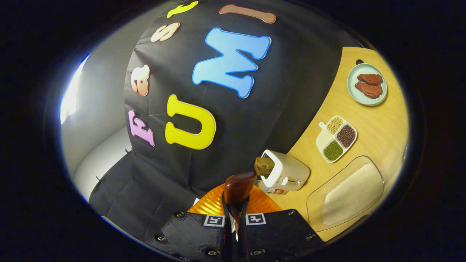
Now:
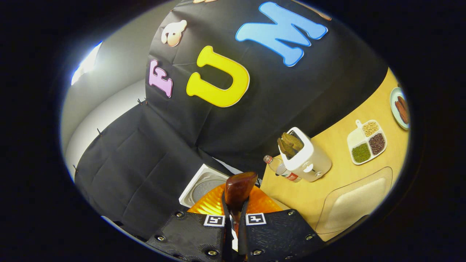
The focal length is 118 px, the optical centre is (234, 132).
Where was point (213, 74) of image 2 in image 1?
[184, 121]
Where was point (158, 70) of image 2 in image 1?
[137, 121]
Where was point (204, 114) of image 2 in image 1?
[187, 158]
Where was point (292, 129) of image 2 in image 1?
[265, 152]
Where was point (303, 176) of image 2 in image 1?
[287, 188]
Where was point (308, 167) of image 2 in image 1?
[284, 180]
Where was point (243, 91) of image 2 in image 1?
[213, 133]
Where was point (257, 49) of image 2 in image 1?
[213, 88]
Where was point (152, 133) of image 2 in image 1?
[146, 180]
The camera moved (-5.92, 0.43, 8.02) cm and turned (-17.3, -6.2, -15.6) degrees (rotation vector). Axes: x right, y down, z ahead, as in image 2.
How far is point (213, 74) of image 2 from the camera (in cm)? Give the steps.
In image 1: (184, 121)
Lens distortion: too large to triangulate
Depth by eye: about 50.5 cm
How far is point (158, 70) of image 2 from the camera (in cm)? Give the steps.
In image 1: (137, 121)
Lens distortion: too large to triangulate
Depth by eye: about 59.2 cm
